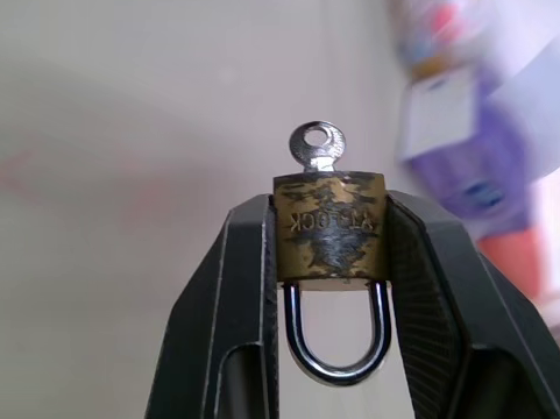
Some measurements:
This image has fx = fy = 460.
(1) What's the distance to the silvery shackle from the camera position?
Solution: 8.7cm
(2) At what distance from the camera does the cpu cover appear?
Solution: not in the image
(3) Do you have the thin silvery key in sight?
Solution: yes
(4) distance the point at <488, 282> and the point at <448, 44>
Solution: 35.2cm
